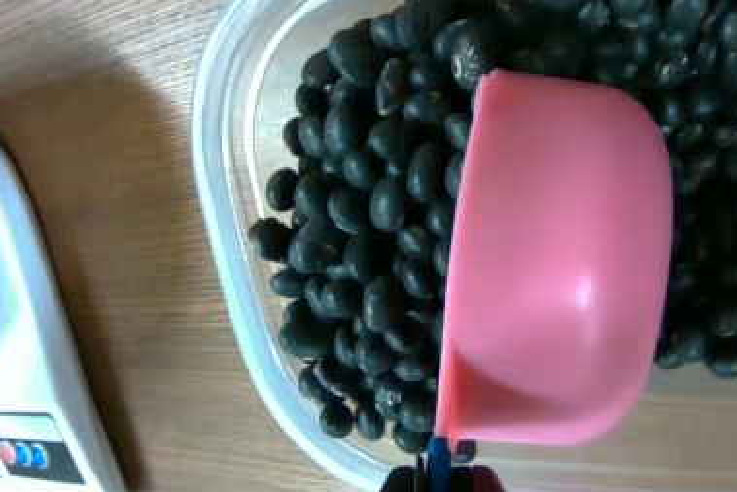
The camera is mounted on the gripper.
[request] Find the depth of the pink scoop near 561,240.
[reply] The z-distance from the camera to the pink scoop near 561,240 is 0.094m.
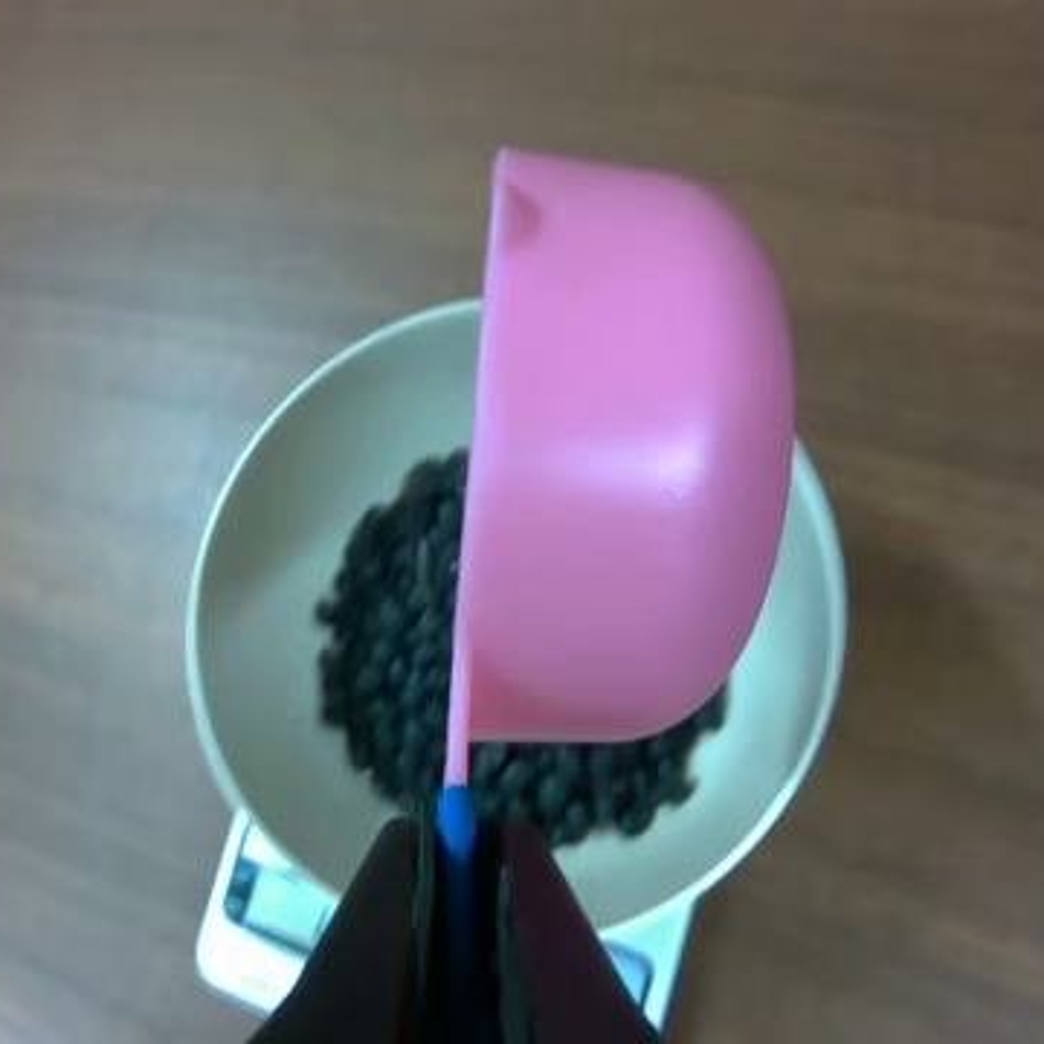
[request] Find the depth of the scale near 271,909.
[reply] The z-distance from the camera to the scale near 271,909 is 0.314m.
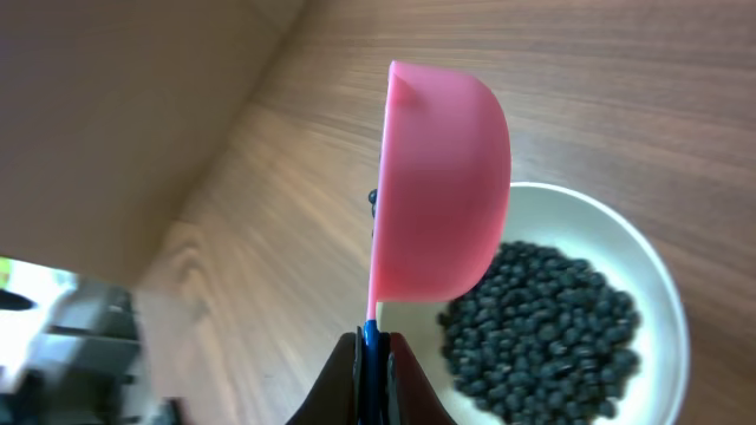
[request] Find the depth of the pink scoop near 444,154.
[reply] The z-distance from the camera to the pink scoop near 444,154 is 0.088m.
